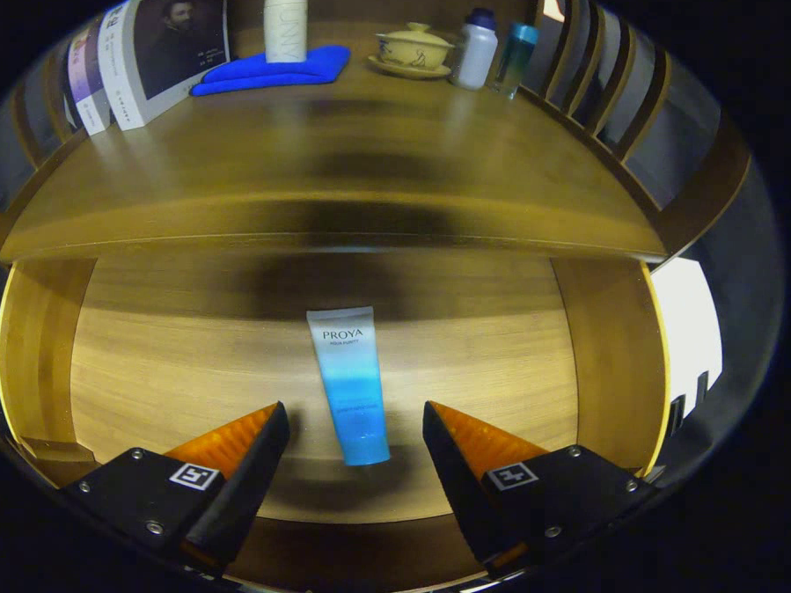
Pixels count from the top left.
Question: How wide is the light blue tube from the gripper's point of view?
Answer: The light blue tube: about 1.4 inches.

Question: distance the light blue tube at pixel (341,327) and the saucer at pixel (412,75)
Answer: It comes to 10.9 inches.

